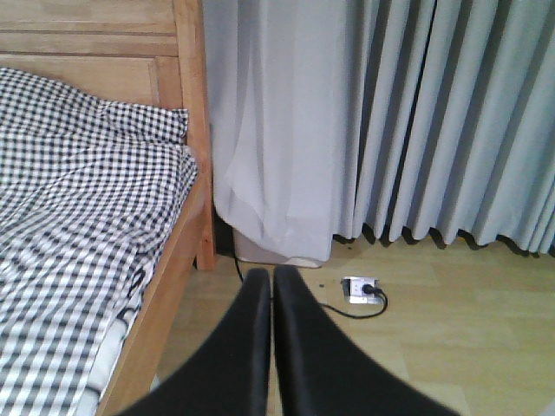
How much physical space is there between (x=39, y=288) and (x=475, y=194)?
4.763 feet

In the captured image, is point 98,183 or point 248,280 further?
point 98,183

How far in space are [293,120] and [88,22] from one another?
0.62 m

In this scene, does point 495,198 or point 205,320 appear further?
point 495,198

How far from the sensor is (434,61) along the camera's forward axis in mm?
1308

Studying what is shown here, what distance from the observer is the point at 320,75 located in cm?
126.3

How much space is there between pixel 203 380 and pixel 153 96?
1.20 m

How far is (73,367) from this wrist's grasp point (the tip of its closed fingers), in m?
0.57

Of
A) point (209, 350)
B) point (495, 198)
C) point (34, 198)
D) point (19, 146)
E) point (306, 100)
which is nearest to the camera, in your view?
point (209, 350)

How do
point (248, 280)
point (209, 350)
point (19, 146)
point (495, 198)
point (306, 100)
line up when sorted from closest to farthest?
1. point (209, 350)
2. point (248, 280)
3. point (19, 146)
4. point (306, 100)
5. point (495, 198)

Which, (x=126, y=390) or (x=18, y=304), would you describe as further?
(x=126, y=390)

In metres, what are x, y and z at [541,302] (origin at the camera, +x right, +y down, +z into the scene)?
(0.903, 0.373, 1.429)

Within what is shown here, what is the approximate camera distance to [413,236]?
1.65 m

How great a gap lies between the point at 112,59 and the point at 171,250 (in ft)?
1.89

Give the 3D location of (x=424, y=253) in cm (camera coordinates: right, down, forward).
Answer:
(59.4, 24.5, 163.8)

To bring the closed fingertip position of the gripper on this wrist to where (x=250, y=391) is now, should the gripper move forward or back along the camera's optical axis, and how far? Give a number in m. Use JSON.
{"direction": "back", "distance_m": 0.057}

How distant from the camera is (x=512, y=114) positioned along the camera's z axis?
4.713 ft

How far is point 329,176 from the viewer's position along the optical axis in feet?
4.50

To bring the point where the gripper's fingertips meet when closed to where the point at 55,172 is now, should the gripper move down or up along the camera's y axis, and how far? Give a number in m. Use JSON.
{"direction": "up", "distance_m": 0.070}

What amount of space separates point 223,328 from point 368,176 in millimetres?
1475

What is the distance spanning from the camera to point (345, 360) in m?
0.07

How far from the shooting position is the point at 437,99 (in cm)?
142.2

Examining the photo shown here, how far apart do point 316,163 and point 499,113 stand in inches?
24.40

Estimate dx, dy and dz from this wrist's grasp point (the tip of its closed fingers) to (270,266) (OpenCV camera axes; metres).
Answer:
(0.008, 0.248, 1.418)

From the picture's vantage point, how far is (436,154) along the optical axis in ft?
4.83

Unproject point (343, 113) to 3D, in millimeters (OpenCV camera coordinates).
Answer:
(246, -244, 1392)

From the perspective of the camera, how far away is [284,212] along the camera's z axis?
55.37 inches
